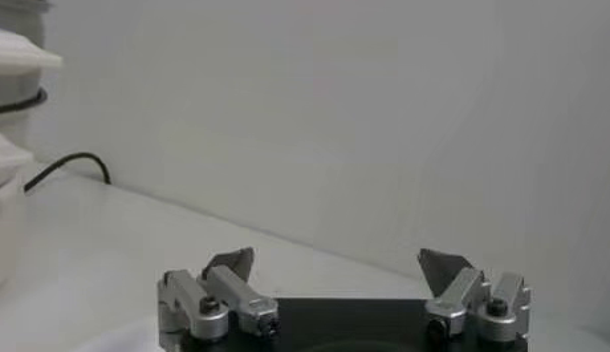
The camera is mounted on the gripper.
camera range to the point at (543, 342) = 44.4 cm
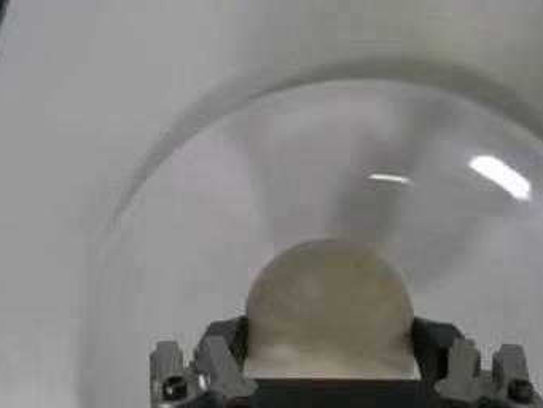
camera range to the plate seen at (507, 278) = 29.6 cm
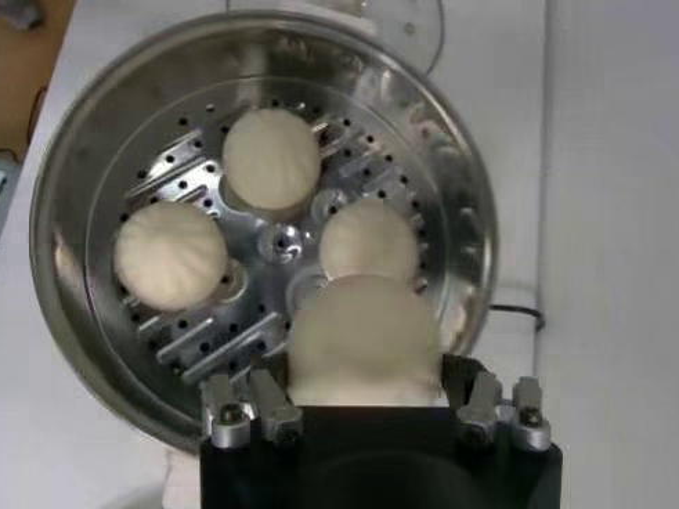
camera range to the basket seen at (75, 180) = 30.2 cm
